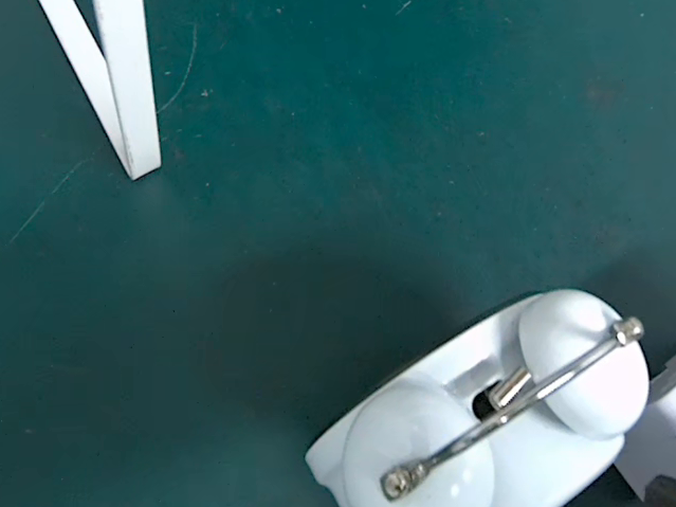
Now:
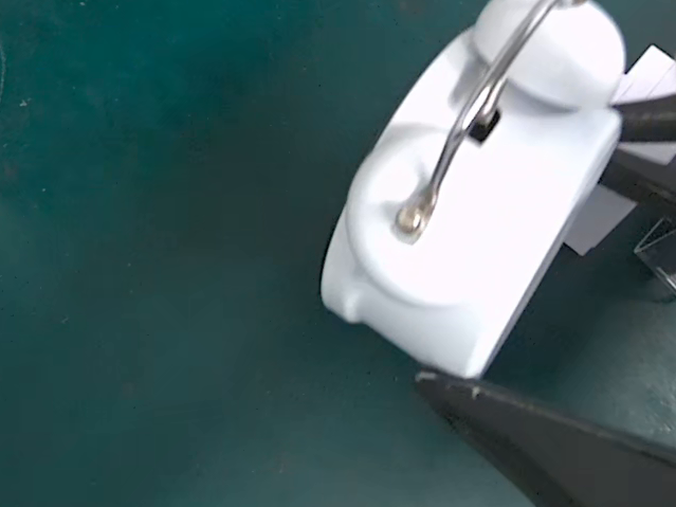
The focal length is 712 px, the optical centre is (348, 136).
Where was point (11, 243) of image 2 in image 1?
[166, 229]
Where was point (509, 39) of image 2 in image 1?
moved
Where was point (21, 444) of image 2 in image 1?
[135, 434]
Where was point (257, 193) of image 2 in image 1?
[412, 246]
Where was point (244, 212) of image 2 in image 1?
[396, 262]
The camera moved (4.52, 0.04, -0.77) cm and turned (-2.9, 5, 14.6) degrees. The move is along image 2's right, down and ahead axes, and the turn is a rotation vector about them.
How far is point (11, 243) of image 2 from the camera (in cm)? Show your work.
In image 1: (166, 229)
Lens distortion: small
Without the rotation = (166, 229) rotated by (2.9, -5, -14.6) degrees = (126, 246)
Parallax in x = 126 − 11 = 115 px
Pixels from centre = 126 − 348 = -222 px
Depth = (focal length × move right − pixels from centre × move ahead) ÷ parallax = (712 × 4.52 − (-222) × (-0.77)) ÷ 115 = (3218.24 − 170.94) ÷ 115 = 3047.3 ÷ 115 = 26.5 cm
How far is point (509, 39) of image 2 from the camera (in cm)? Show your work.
In image 1: it moved, so can't triangulate
Depth ≈ 17.0 cm
